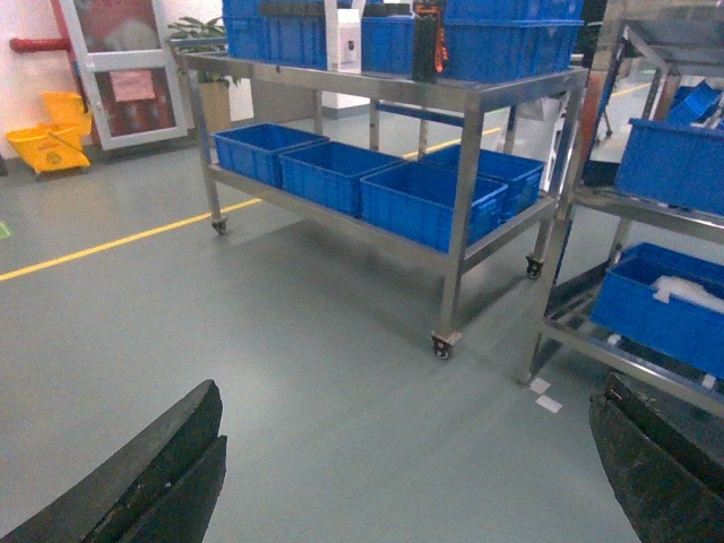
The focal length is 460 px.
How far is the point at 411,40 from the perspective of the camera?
1435mm

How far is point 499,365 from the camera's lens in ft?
5.29

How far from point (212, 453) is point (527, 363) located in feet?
4.86

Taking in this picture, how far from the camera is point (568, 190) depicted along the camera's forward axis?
45.74 inches

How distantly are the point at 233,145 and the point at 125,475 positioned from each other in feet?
7.23

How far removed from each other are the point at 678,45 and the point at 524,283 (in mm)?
1120

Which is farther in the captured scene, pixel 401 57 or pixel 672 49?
pixel 401 57

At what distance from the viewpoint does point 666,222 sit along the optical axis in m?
1.04

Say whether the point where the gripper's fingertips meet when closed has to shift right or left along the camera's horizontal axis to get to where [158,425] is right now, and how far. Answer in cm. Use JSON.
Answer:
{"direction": "left", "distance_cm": 4.8}

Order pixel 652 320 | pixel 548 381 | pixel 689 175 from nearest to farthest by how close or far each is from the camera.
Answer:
pixel 689 175, pixel 652 320, pixel 548 381

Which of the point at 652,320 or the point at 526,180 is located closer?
the point at 652,320

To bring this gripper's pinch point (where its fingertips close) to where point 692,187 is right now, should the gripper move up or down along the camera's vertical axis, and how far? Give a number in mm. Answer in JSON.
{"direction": "up", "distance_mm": 242}

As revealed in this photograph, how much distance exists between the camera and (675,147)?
3.422ft

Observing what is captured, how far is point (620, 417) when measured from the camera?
0.09 meters

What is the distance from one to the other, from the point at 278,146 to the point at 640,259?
1726mm

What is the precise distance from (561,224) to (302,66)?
1138 mm

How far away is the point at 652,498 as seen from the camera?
0.09 m

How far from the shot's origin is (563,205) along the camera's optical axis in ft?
3.89

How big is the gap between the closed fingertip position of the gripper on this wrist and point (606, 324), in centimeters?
142.9

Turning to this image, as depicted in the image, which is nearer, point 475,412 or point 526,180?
point 475,412

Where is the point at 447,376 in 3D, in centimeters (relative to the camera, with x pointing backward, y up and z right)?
(-156.2, -31.7, 25.2)

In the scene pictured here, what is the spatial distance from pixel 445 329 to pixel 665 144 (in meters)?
0.82

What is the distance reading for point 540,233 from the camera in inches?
79.90

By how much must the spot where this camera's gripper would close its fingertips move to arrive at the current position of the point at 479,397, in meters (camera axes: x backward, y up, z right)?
(-1.379, -0.348, 0.332)

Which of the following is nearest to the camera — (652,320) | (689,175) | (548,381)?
(689,175)

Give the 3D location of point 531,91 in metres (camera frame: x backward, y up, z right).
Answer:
(-1.370, 0.579, 0.473)

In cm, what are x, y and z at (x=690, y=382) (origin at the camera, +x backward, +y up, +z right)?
(-116.3, -25.5, 80.9)
